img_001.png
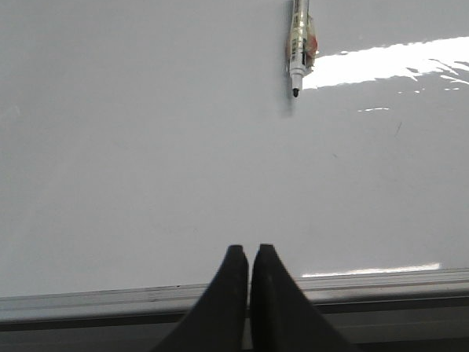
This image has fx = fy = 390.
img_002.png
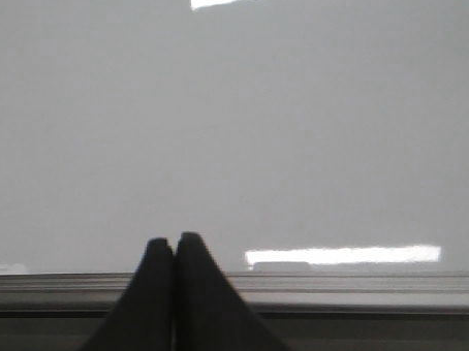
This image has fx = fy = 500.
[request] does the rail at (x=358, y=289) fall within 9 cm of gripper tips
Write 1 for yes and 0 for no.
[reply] 0
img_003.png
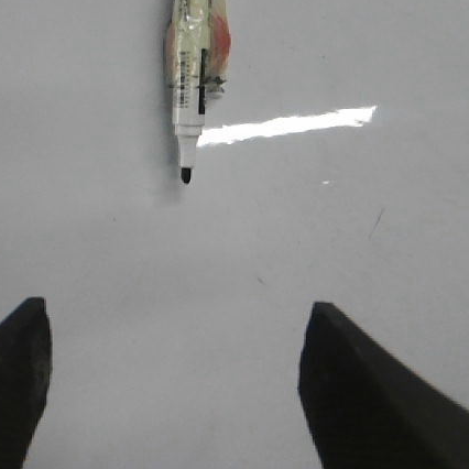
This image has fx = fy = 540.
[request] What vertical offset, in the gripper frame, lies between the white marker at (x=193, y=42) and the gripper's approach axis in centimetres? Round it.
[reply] 5 cm up
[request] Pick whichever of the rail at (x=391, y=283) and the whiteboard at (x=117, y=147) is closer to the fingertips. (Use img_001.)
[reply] the rail
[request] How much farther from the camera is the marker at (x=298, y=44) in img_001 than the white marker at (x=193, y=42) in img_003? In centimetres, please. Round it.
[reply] 13 cm
